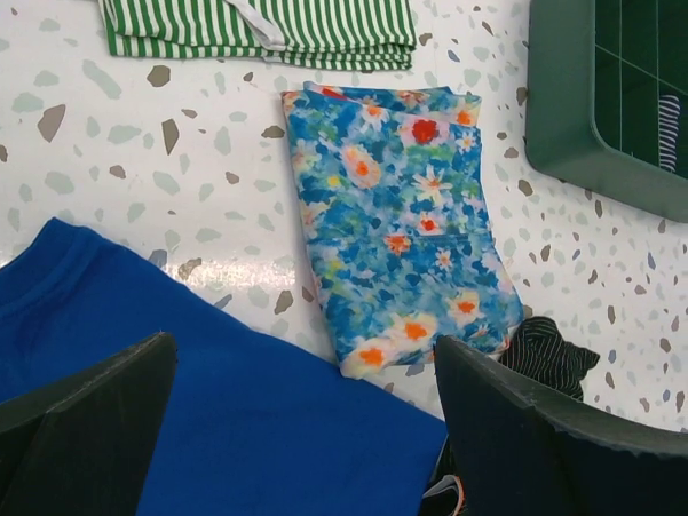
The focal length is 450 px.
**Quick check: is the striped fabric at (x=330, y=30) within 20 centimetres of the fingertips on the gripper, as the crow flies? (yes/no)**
no

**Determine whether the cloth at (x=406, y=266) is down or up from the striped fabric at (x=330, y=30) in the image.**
down

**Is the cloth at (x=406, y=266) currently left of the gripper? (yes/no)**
no

